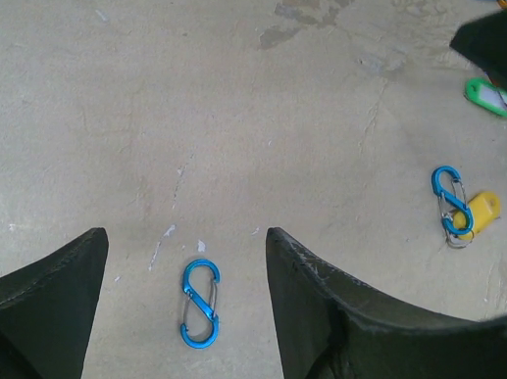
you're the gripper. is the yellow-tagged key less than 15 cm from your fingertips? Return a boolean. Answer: false
